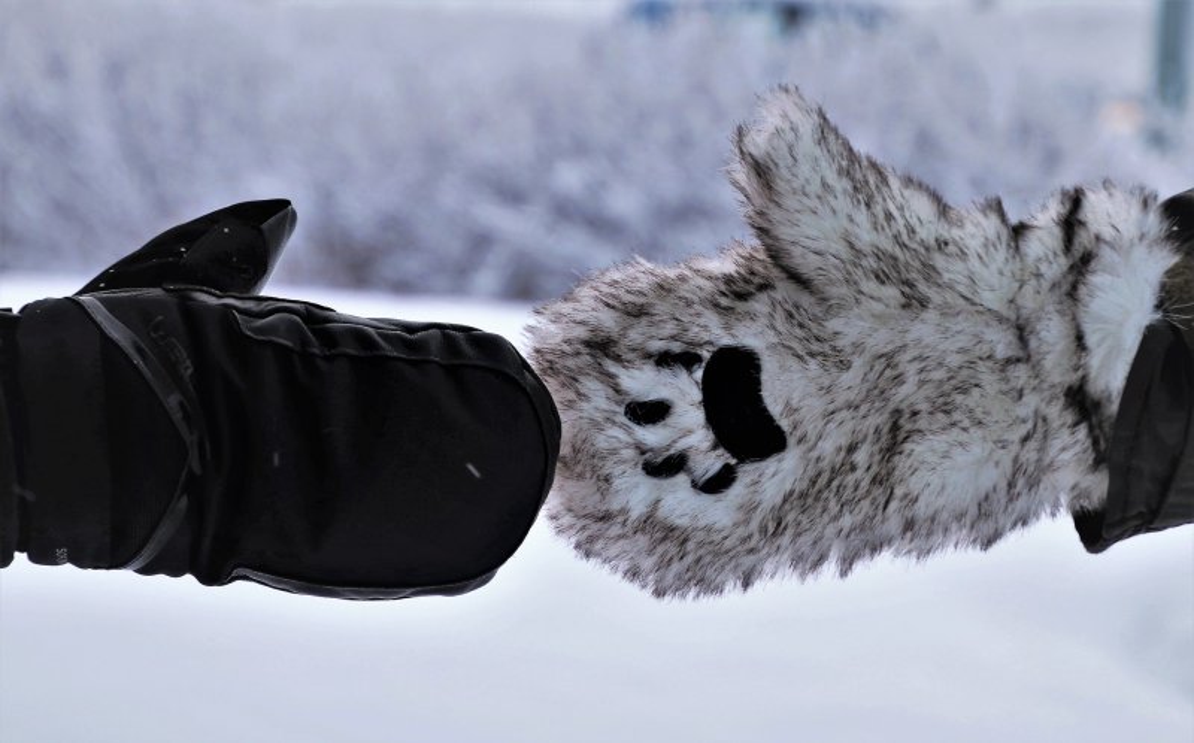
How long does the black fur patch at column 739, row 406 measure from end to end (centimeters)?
5.0
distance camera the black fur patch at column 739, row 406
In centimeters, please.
81.2
